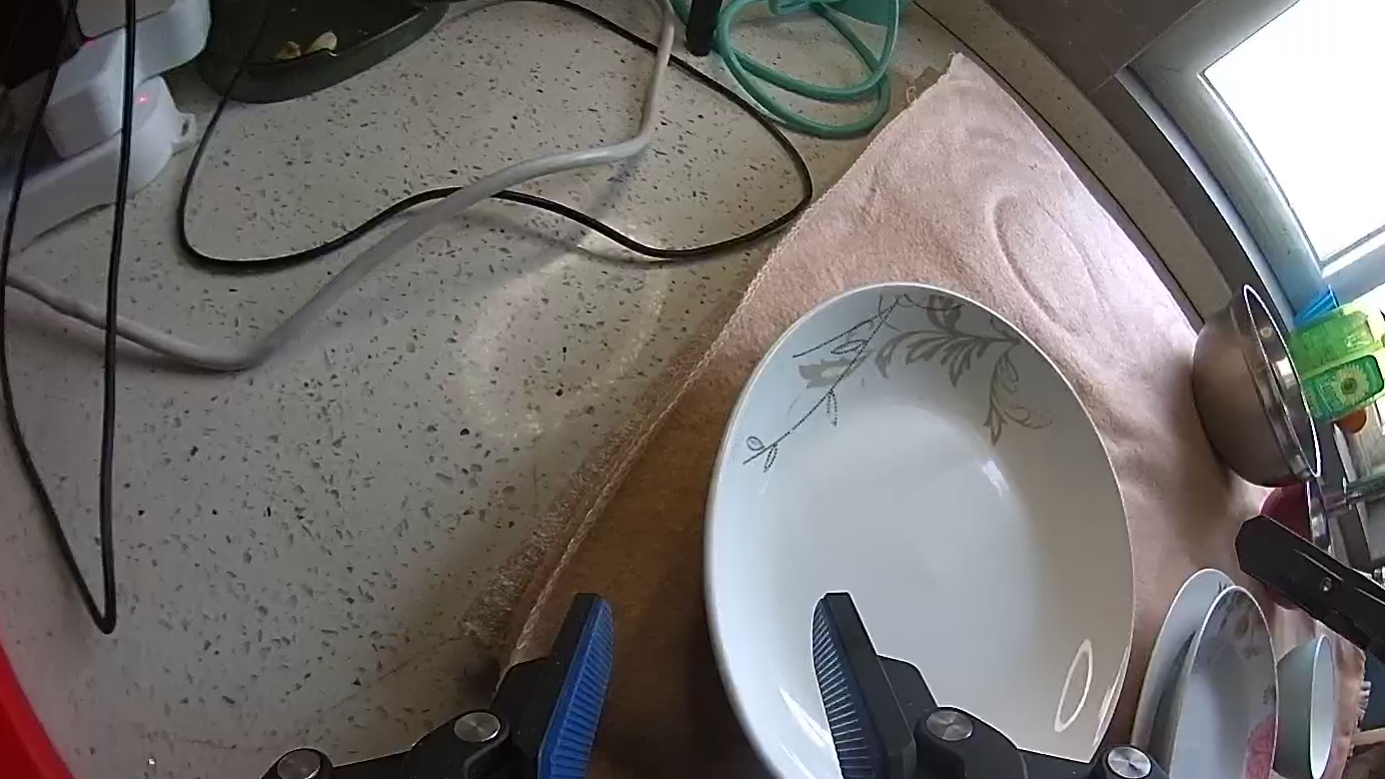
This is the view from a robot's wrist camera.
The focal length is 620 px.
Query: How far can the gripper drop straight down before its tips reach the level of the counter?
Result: 2.3 in
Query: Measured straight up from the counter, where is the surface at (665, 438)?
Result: 1.4 in
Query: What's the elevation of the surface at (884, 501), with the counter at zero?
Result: 1.3 in
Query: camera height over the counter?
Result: 7.2 in
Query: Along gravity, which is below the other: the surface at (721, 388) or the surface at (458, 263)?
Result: the surface at (458, 263)
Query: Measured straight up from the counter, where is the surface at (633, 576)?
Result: 1.3 in
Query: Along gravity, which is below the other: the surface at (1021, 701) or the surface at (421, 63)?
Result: the surface at (421, 63)
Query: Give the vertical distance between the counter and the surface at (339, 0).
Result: 0.6 in
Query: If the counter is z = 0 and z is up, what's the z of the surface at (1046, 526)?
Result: 1.5 in
